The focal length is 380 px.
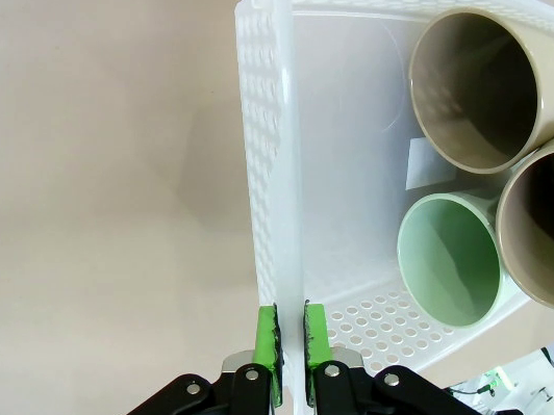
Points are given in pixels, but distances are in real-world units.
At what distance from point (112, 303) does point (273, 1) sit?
0.811 feet

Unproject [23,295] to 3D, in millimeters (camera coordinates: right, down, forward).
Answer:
(-201, 69, 246)

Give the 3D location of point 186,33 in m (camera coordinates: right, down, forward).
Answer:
(-0.052, -0.101, 0.199)

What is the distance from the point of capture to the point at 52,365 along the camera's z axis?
0.28 meters

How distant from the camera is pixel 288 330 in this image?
0.14m

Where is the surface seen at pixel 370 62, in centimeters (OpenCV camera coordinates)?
(5.3, -8.2, 19.9)

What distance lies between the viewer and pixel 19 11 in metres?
0.17

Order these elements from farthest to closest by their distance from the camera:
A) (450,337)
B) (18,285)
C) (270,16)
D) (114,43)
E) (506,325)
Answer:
(506,325)
(18,285)
(450,337)
(114,43)
(270,16)

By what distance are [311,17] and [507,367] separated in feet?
2.52

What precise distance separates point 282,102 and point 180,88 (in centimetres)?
12.5

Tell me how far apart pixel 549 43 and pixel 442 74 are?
0.07 metres

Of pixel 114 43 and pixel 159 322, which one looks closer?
pixel 114 43

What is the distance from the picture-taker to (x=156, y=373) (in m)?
0.31

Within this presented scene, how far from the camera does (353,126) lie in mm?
212

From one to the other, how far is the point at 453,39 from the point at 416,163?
0.09m

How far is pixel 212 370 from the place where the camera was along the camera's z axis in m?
0.32

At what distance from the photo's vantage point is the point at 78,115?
8.06 inches

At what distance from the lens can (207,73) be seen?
0.21 metres

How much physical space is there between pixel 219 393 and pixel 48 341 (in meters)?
0.26

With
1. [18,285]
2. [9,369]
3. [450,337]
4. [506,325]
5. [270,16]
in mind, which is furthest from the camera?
[506,325]

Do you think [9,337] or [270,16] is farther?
[9,337]

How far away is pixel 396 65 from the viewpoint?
0.20m
